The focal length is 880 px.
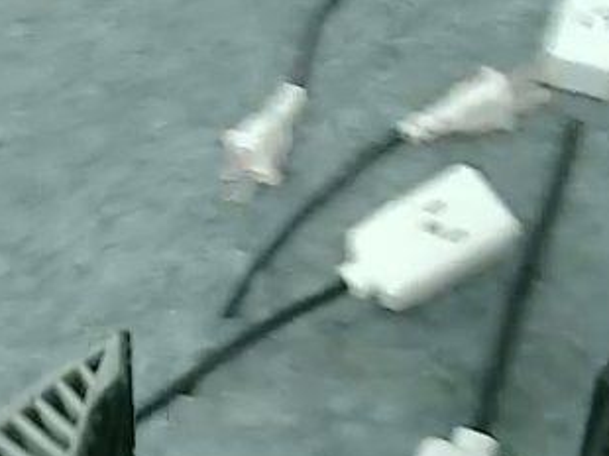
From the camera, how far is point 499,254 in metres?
0.311

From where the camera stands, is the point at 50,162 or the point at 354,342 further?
the point at 50,162

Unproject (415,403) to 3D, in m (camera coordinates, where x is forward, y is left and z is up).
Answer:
(0.293, -0.036, -0.057)

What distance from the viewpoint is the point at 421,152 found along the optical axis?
1.101 feet

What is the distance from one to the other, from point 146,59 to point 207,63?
2.6cm

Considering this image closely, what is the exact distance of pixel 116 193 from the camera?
13.16 inches

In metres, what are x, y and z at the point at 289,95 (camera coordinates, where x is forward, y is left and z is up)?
(0.337, 0.006, 0.051)

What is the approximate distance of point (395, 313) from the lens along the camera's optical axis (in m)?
0.307

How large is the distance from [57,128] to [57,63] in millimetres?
33

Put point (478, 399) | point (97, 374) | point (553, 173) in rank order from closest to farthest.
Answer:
1. point (97, 374)
2. point (478, 399)
3. point (553, 173)

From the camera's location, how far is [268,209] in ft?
1.076

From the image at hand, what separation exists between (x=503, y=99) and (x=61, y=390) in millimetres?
251

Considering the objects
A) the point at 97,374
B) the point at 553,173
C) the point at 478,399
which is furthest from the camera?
the point at 553,173

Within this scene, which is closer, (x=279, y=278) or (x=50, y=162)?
(x=279, y=278)

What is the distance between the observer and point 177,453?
0.288m

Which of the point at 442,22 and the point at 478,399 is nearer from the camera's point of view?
the point at 478,399

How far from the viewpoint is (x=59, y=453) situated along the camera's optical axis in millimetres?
95

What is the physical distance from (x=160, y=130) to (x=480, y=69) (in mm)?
128

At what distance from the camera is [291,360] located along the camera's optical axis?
301mm

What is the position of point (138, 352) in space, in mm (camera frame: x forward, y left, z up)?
(304, 58, -43)

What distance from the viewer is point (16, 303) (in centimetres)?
31.5

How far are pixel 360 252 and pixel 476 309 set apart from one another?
0.044 m

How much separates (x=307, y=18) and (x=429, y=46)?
0.052 meters
